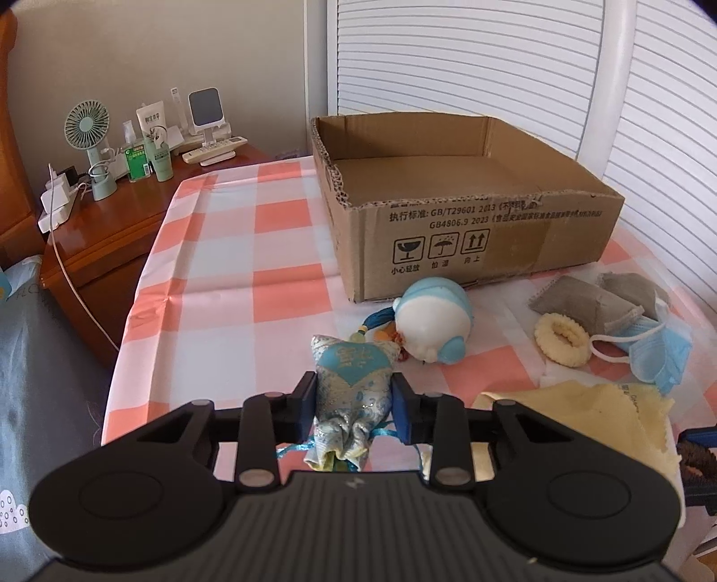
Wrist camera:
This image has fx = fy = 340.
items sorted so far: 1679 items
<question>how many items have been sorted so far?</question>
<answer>1679 items have been sorted so far.</answer>
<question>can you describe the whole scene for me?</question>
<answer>a table with a pink-orange and white checked cloth holds an open cardboard box, a round blue and white toy, a fuzzy cream ring, grey pouches and a face mask. a black gripper in front has a shiny patterned pouch between its jaws. behind on the left there's a wooden side table with a small green fan and a few other bits, and white slatted panels are at the back right.</answer>
<question>Which one is deeper in the image, the open cardboard box located at (466, 233) or the patterned blue-and-cream fabric sachet located at (352, 381)?</question>
<answer>the open cardboard box</answer>
<question>depth of the round blue-and-white plush toy located at (434, 324)</question>
<answer>17.4 cm</answer>
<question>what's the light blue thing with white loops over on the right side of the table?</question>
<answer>it's a disposable face mask.</answer>
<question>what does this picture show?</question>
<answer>a black gripper is holding a small patterned fabric pouch over a checked tablecloth, with an open cardboard box and some soft items around it.</answer>
